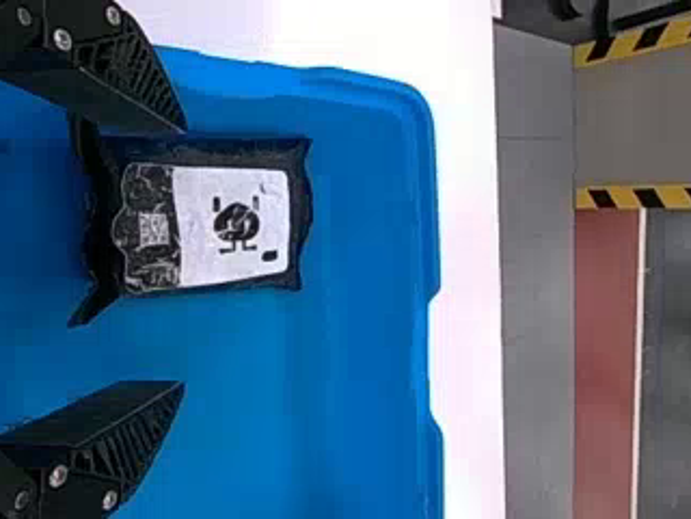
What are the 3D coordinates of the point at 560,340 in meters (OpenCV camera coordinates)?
(0.999, 0.377, 2.152)

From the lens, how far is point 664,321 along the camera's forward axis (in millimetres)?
3136

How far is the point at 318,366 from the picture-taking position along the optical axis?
1.036ft

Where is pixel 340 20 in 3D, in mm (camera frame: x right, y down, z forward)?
(-4, -163, 317)

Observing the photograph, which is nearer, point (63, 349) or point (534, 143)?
point (63, 349)

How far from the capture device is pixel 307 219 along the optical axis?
280mm

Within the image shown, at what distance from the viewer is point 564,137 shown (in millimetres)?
2055

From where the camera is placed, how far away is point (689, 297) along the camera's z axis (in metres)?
3.503

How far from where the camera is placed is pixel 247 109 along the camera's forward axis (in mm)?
228

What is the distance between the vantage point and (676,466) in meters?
3.589

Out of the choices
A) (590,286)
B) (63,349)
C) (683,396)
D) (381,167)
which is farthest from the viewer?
(683,396)

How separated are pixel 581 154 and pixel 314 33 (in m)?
2.107

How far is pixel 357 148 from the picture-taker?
0.914 feet

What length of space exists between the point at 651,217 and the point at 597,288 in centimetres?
83.1

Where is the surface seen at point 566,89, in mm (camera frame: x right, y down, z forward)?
(979, -751, 2037)

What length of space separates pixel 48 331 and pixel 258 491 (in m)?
0.160

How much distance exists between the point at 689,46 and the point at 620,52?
0.805 ft

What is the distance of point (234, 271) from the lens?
23.9 cm

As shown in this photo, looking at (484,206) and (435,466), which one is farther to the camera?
(484,206)

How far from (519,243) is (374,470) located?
172.3 cm

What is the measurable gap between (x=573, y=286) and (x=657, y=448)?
197.6cm

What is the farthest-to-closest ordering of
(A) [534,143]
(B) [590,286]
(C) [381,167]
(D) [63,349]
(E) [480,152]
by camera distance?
1. (B) [590,286]
2. (A) [534,143]
3. (E) [480,152]
4. (C) [381,167]
5. (D) [63,349]

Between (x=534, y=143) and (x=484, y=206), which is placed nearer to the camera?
(x=484, y=206)
